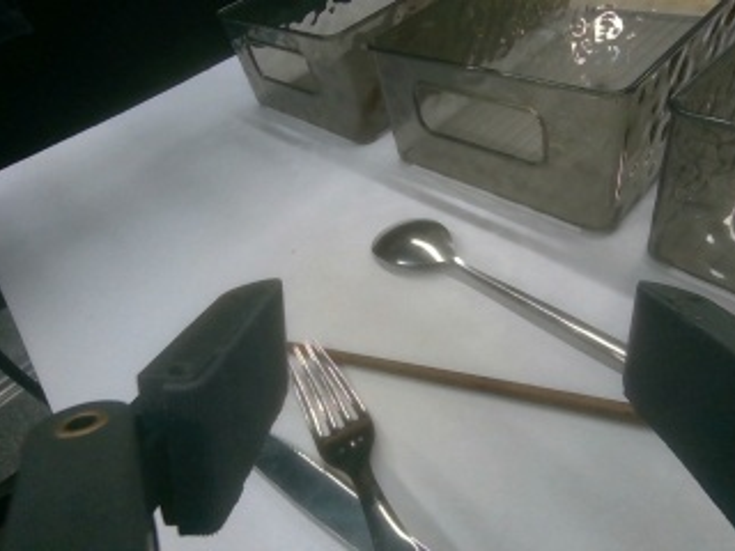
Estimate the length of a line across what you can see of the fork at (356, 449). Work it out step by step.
True size ≈ 1.9 cm
Edge pixels: (326, 463), (373, 442)
Size in pixels = √((373 - 326)² + (463 - 442)²) = 51 px
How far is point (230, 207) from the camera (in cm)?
33.2
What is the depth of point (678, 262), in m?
0.219
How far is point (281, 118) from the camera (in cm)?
41.0
